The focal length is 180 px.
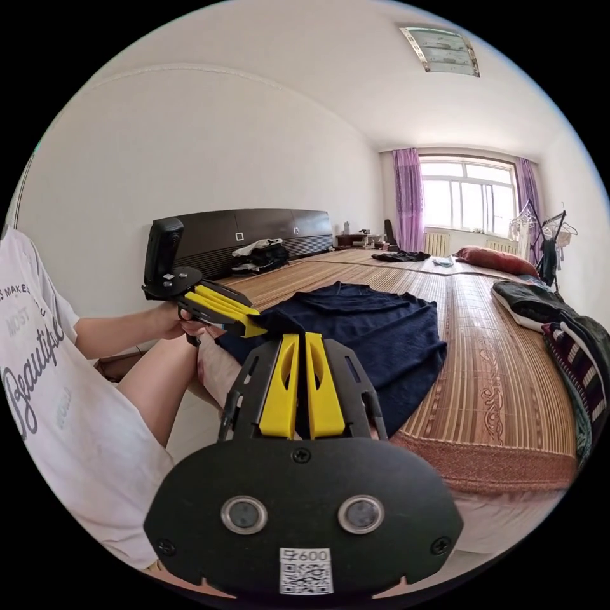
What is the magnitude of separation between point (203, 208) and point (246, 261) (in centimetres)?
79.5

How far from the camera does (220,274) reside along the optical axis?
1696 mm

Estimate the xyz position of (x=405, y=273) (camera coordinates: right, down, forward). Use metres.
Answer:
(0.676, -0.272, 1.084)

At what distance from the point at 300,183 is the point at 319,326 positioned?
2.540 metres

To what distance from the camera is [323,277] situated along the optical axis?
1167mm

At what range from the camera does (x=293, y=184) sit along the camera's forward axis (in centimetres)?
214.9

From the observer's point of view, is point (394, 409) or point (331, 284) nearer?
point (394, 409)

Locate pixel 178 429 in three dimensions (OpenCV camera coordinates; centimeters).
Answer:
(-85.9, 78.2, 89.5)

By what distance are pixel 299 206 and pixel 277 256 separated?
1.307 m

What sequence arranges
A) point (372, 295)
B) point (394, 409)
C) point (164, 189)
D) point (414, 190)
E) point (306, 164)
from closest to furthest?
point (394, 409), point (372, 295), point (164, 189), point (306, 164), point (414, 190)

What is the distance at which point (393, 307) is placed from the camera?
0.646 meters

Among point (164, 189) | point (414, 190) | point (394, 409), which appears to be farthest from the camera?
point (414, 190)

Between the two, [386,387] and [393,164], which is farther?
[393,164]

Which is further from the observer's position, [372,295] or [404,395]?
[372,295]

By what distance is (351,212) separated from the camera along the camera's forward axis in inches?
127.66

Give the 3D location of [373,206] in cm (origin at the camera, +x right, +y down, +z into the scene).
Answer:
(173.5, -269.4, 388.1)

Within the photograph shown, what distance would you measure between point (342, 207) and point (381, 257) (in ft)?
6.658

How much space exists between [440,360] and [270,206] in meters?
2.337

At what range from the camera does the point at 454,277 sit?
2.998ft

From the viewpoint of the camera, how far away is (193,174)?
1.268 metres

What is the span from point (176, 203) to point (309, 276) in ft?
4.870

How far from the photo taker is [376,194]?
3.864 meters

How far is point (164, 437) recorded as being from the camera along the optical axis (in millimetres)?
355
